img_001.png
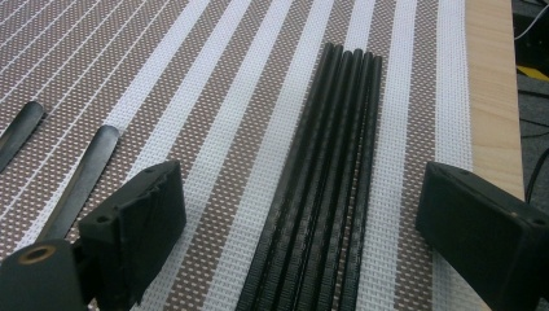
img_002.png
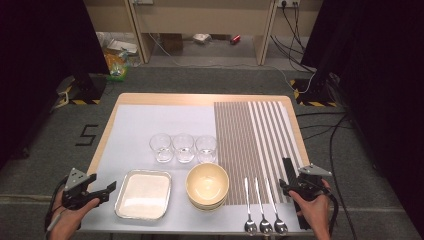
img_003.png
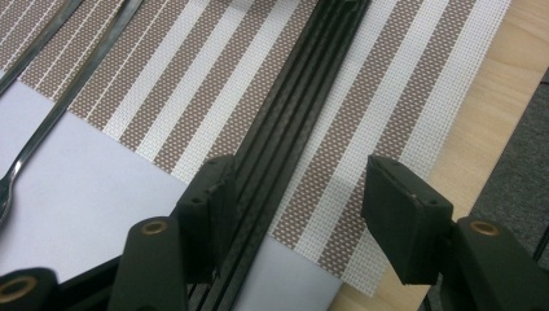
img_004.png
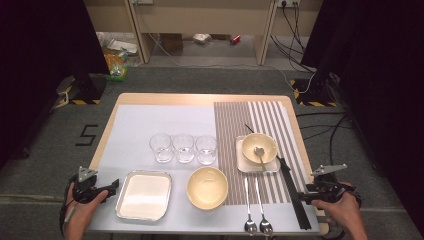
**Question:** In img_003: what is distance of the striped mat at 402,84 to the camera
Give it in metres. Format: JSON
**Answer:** {"value_m": 0.135}

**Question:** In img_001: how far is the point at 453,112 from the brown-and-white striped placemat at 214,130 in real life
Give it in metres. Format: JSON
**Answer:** {"value_m": 0.105}

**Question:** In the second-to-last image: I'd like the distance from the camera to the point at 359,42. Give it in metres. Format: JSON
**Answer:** {"value_m": 0.142}

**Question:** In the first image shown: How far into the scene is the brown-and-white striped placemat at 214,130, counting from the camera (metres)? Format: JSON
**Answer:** {"value_m": 0.118}

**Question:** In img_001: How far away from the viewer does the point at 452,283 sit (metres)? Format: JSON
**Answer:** {"value_m": 0.090}

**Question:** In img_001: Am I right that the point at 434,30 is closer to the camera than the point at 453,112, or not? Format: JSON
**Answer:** {"value": false}

